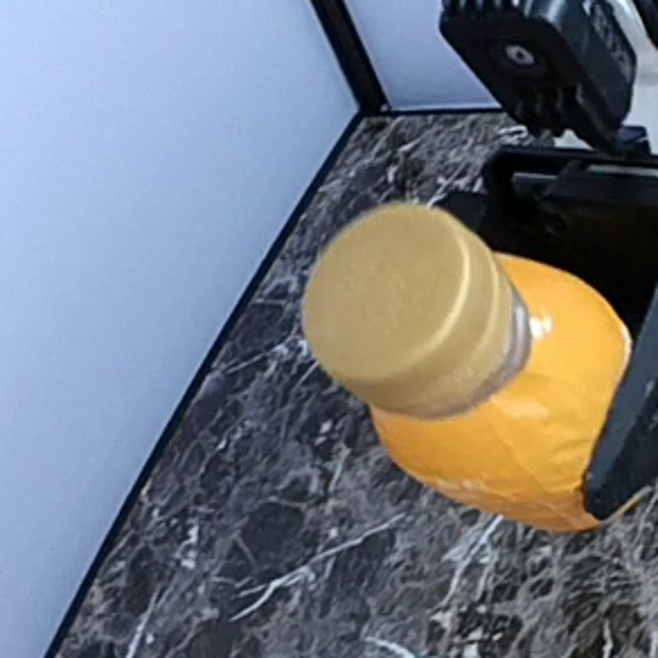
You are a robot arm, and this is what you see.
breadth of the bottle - 7.3 centimeters
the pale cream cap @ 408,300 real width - 4.4 centimeters
